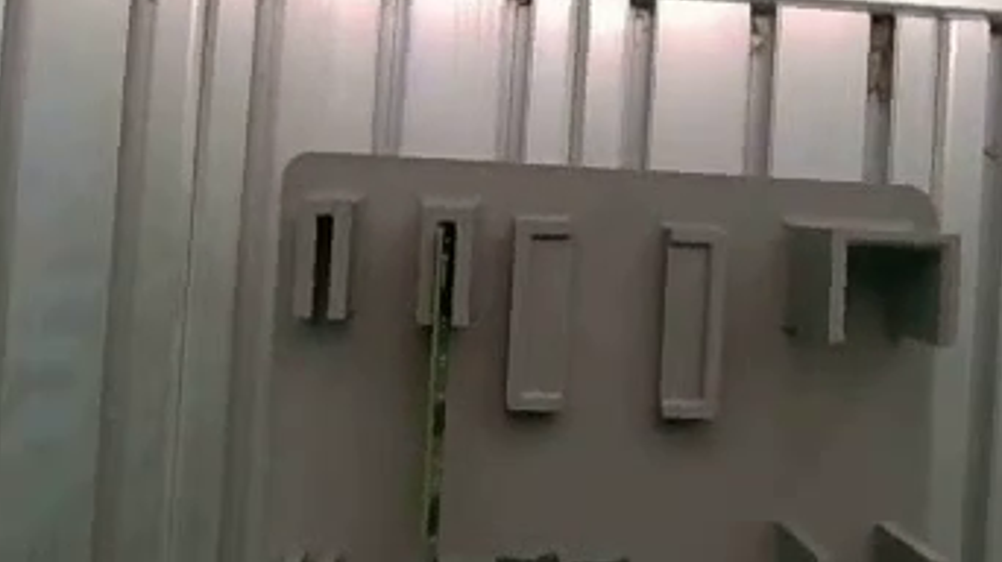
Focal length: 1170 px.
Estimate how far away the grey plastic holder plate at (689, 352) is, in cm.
37.1
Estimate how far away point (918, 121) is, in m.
0.378
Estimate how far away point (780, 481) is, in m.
0.365
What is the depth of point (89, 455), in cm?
36.3
